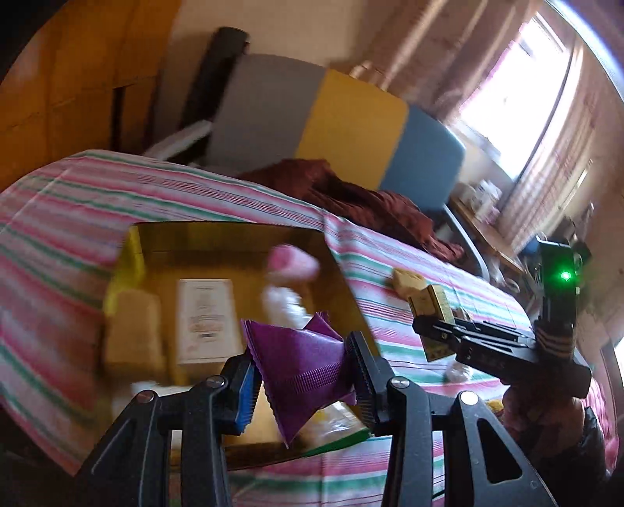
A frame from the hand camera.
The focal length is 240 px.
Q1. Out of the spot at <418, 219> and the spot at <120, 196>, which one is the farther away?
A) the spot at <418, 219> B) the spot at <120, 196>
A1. A) the spot at <418, 219>

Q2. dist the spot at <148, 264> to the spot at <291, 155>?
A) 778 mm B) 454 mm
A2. A) 778 mm

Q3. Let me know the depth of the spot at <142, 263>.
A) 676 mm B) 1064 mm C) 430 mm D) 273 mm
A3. D) 273 mm

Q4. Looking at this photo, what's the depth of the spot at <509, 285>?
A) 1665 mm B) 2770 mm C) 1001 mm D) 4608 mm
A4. C) 1001 mm

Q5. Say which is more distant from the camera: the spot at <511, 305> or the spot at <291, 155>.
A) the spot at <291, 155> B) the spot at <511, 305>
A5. A) the spot at <291, 155>

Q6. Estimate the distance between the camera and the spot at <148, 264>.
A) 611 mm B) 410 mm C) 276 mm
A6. C) 276 mm

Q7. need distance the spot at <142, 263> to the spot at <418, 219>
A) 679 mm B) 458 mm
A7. A) 679 mm

